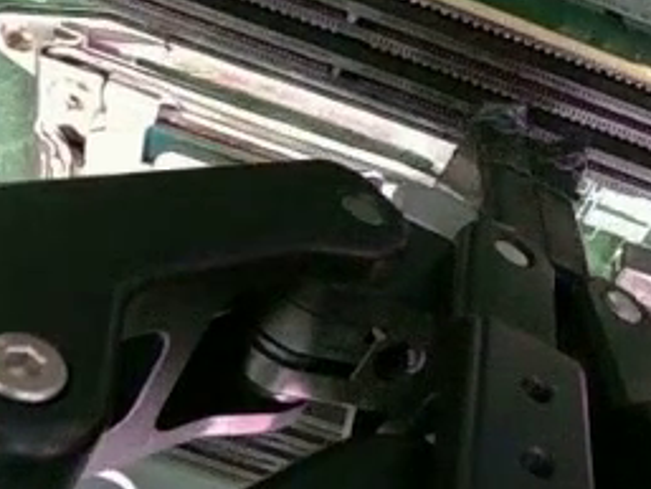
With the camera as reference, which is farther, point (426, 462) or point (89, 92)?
point (89, 92)

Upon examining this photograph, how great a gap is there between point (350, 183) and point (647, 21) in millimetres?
43

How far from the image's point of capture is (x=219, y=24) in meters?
0.160

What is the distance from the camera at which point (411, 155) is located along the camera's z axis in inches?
6.62

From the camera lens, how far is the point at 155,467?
259 mm

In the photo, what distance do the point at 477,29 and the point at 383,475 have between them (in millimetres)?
84

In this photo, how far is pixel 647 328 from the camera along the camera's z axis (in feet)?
0.397

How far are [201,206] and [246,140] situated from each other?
0.074 m

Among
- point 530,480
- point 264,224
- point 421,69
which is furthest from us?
point 421,69

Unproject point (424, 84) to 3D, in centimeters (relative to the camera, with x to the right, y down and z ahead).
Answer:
(1.6, -2.5, 15.8)

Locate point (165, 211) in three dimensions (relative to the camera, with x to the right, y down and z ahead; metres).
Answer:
(-0.015, -0.003, 0.097)

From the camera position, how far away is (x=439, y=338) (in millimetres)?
100

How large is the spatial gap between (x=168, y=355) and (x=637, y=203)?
0.326ft

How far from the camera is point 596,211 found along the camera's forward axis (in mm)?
167

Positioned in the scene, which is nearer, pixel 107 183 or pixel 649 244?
pixel 107 183

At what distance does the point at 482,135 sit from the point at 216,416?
0.066 metres

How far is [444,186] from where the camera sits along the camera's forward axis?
0.501 ft

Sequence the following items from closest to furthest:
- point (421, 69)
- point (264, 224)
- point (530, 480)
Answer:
point (530, 480)
point (264, 224)
point (421, 69)

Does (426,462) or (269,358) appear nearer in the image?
(426,462)

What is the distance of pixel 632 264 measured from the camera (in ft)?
0.560

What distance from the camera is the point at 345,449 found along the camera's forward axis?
3.29 inches

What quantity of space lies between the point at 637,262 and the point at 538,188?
1.55 inches

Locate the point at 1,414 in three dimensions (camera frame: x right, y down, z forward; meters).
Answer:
(-0.022, 0.011, 0.070)
